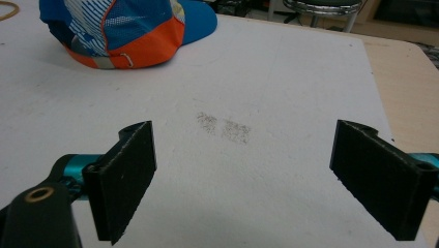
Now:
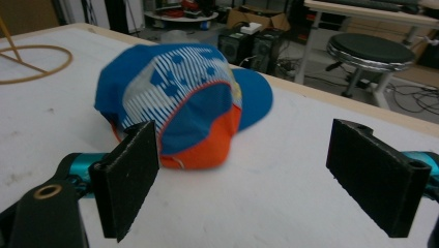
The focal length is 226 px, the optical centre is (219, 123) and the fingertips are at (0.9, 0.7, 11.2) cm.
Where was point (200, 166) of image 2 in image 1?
[147, 64]
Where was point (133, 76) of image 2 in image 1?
out of view
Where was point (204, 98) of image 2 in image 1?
out of view
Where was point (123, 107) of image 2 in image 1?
[66, 9]
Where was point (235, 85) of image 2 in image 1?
[177, 4]
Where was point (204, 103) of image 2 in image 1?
[141, 2]
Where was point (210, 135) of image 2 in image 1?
[152, 32]
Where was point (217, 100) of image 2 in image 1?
[156, 5]
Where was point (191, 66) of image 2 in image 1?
out of view
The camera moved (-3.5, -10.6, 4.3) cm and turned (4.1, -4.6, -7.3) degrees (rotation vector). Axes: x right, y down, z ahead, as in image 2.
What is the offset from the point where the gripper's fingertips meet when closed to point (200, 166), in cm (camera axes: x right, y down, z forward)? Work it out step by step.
In image 1: (147, 64)
Lens distortion: small
Corrected for the turn = (147, 64) rotated by (-4.1, 4.6, 7.3) degrees = (174, 75)
Parallax in y = 75 - 166 = -91 px
Pixels from centre = 75 - 123 = -48 px
Depth = (focal length * move down - pixels from centre * move ahead) / parallax = (226 * (-10.6) - (-48) * 4.3) / (-91) = (-2395.6 - (-206.4)) / (-91) = -2189.2 / (-91) = 24.1 cm
Right of the camera = (x - centre x) * depth / focal length = (200 - 219) * 24.1 / 226 = -2.0 cm
Down from the camera = (y - centre y) * depth / focal length = (166 - 123) * 24.1 / 226 = 4.6 cm
From the fingertips = (right, down, depth) - fingertips = (-2.0, 4.6, 24.1) - (0.9, 0.7, 11.2) = (-2.9, 3.9, 12.9) cm
If I closed now, would that point be between the fingertips? no
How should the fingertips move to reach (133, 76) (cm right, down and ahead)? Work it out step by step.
In image 1: out of view, so can't triangulate
Estimated depth: about 20.7 cm
Right of the camera = (x - centre x) * depth / focal length = (133 - 219) * 20.7 / 226 = -7.9 cm
Down from the camera = (y - centre y) * depth / focal length = (76 - 123) * 20.7 / 226 = -4.3 cm
From the fingertips = (right, down, depth) - fingertips = (-7.9, -4.3, 20.7) - (0.9, 0.7, 11.2) = (-8.8, -5.0, 9.5) cm
If I closed now, would that point be between the fingertips? no
